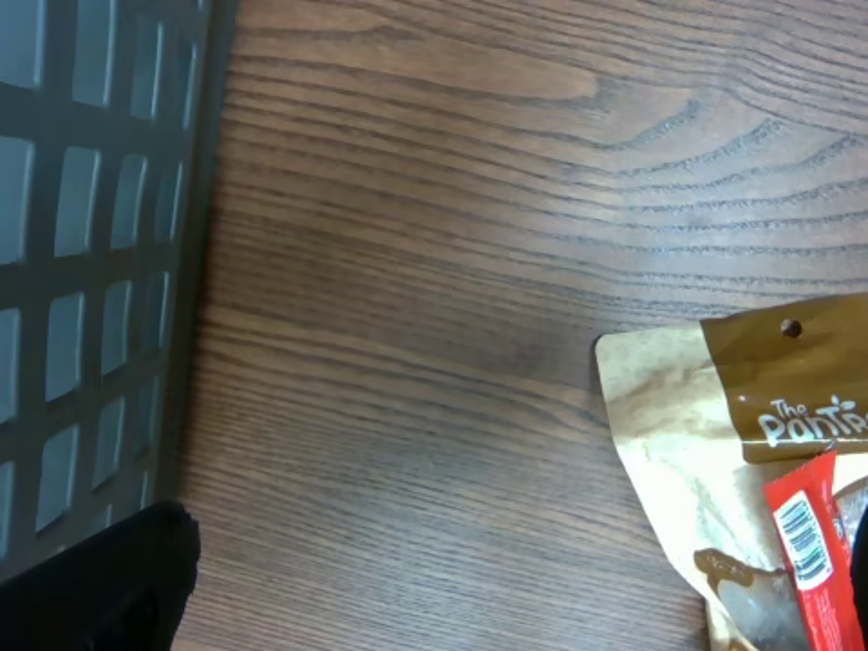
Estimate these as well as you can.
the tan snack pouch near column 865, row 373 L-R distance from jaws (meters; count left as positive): -0.140
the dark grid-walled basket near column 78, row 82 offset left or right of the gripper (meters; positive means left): 0.101
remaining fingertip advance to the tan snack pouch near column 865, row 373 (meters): 0.128
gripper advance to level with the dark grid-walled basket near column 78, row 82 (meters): 0.077
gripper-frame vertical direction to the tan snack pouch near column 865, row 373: down
